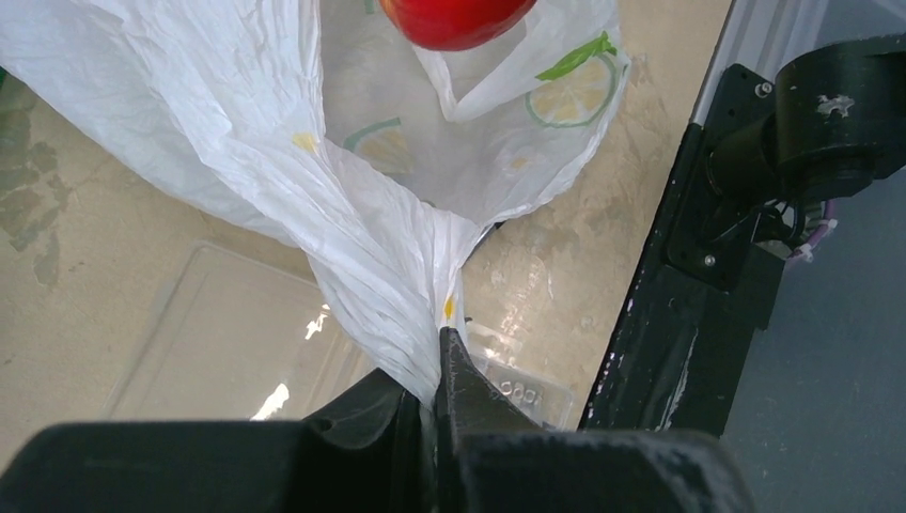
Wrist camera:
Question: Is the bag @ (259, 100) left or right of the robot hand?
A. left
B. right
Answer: A

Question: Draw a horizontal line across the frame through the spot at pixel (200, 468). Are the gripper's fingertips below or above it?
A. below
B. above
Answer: B

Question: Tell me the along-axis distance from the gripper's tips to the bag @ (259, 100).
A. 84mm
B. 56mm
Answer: B

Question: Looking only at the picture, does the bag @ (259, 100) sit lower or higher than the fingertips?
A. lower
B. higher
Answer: B

